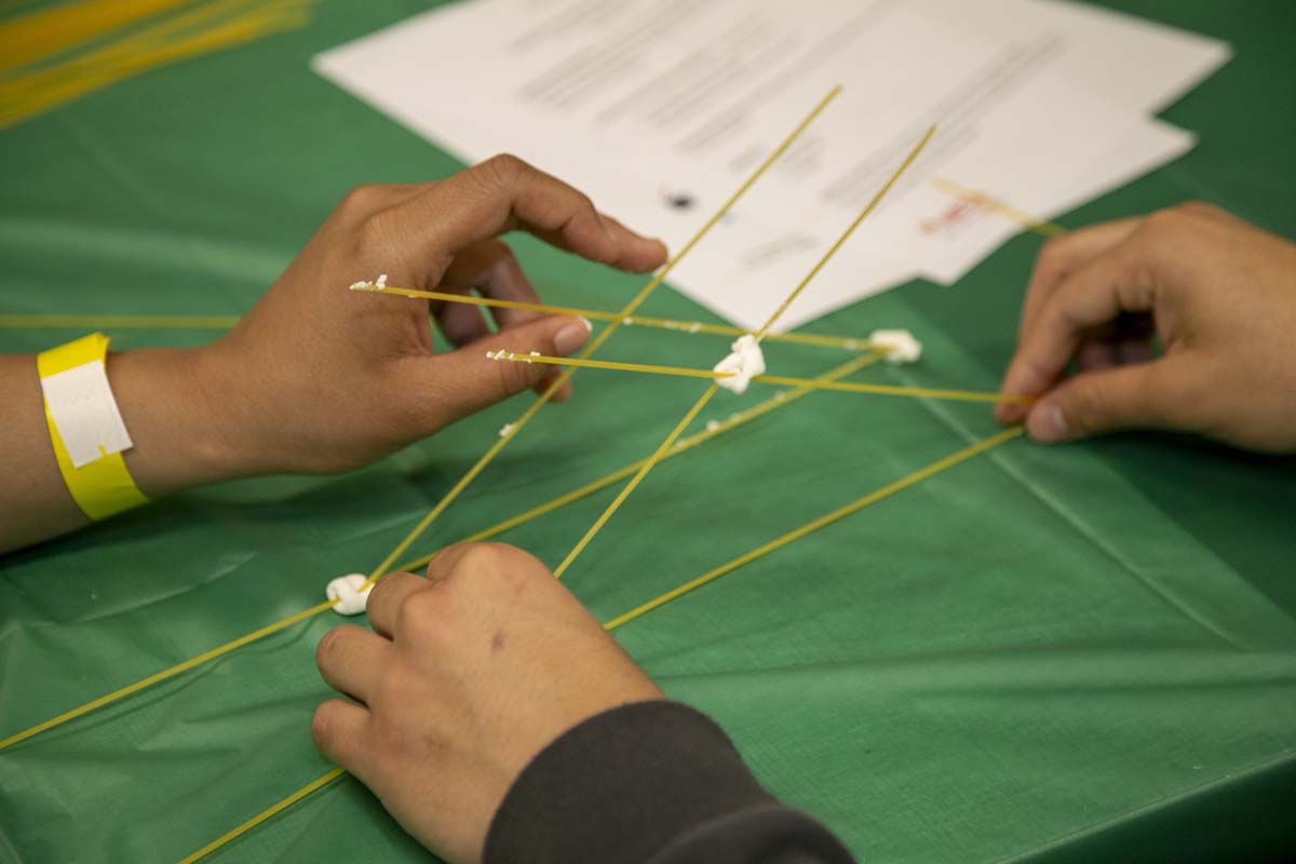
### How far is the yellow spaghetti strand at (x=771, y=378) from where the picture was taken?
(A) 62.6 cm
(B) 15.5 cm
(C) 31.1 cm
A

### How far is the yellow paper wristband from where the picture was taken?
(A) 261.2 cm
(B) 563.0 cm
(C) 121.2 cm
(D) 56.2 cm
D

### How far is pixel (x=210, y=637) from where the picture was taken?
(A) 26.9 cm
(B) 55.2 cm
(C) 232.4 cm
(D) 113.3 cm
B

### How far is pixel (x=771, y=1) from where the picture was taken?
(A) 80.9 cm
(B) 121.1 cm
A

